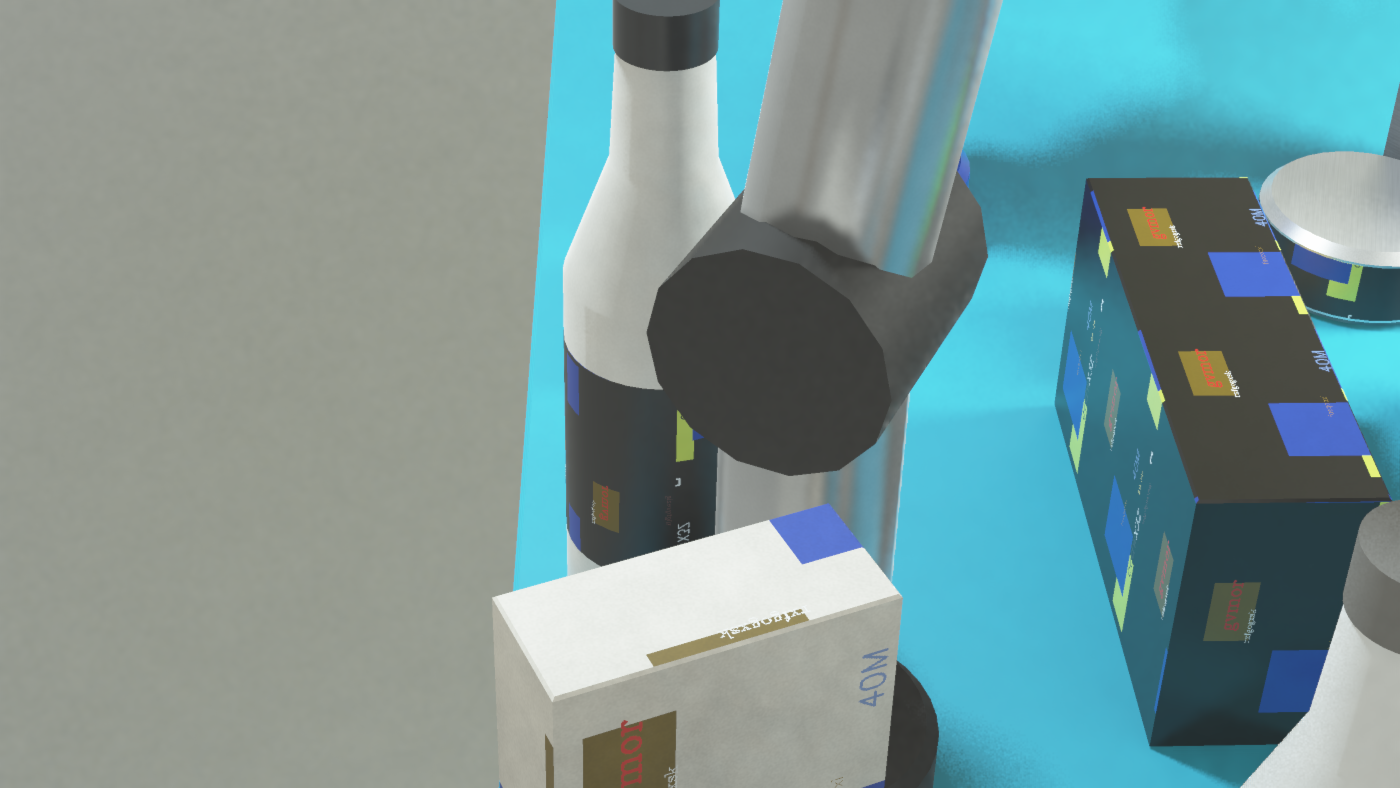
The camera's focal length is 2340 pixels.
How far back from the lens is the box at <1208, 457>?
~69.9 centimeters.
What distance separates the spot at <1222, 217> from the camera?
~80.8 centimeters.
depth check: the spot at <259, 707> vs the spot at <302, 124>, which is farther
The spot at <302, 124>.
